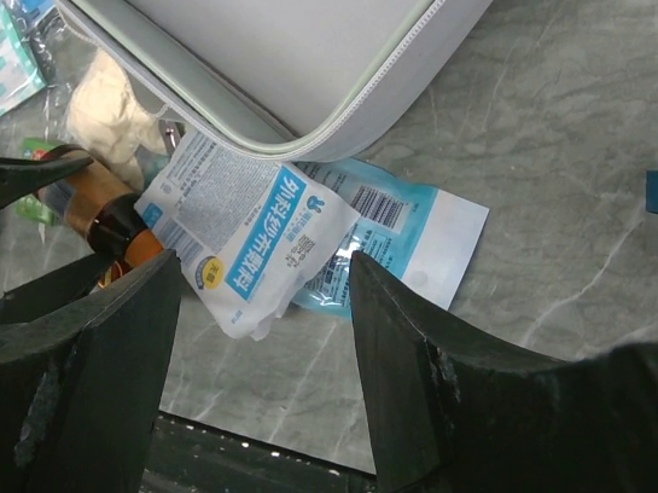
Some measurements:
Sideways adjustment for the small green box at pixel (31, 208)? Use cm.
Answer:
17.4 cm to the left.
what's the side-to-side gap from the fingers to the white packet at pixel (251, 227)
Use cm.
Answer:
1.1 cm to the left.
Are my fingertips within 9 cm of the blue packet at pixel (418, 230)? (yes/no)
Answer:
No.
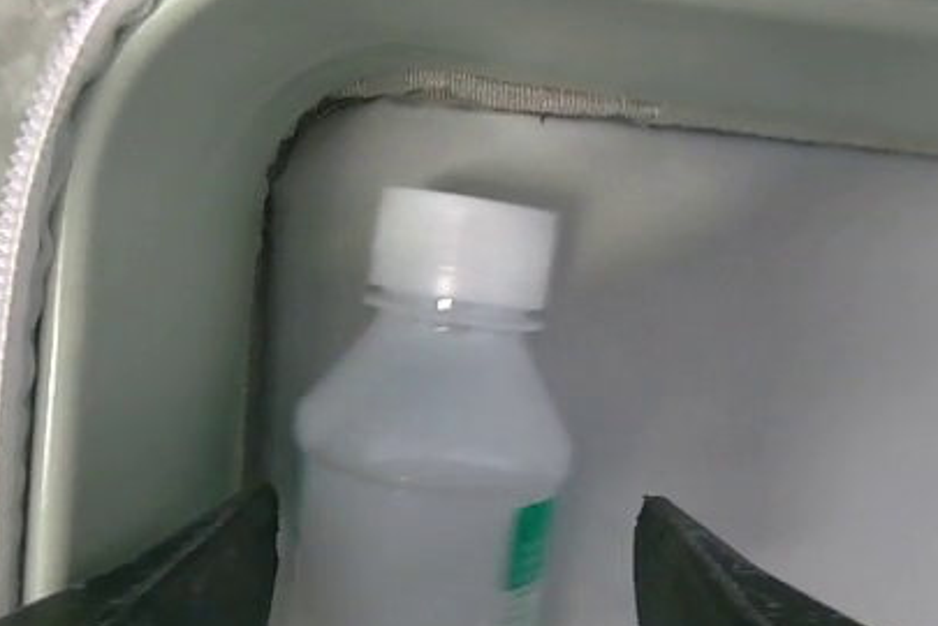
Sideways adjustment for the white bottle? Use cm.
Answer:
0.2 cm to the left.
